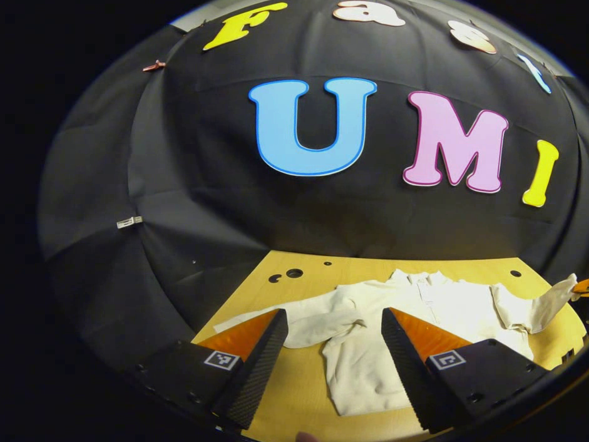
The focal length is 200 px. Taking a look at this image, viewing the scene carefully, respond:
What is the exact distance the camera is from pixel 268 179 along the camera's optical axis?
588mm

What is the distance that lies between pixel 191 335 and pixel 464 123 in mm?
1252

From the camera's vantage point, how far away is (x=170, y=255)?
64.3 centimetres

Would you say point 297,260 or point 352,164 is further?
point 297,260

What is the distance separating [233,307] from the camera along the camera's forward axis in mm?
494

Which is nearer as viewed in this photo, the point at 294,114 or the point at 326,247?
the point at 294,114

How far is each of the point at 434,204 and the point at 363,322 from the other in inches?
16.56

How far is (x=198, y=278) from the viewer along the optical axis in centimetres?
70.8

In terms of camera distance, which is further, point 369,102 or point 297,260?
point 297,260

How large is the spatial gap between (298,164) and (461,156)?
1.492 ft

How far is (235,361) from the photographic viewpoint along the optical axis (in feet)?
0.23

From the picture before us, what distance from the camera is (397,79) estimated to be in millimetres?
343

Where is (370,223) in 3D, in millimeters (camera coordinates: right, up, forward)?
(233, -10, 582)

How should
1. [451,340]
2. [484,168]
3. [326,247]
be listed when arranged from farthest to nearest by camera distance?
[326,247] → [484,168] → [451,340]

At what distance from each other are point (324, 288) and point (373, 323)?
20.7 cm

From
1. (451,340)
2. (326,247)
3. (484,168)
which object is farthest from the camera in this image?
(326,247)

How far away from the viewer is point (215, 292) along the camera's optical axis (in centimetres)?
74.3

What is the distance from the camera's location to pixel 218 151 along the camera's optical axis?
0.57 metres

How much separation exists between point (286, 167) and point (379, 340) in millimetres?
536

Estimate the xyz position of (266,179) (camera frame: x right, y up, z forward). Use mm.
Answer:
(-88, 139, 592)

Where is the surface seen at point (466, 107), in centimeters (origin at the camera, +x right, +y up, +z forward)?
(43.6, 36.0, 30.1)

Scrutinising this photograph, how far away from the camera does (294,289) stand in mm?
563

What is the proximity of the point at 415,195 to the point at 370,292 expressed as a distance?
13.31 inches
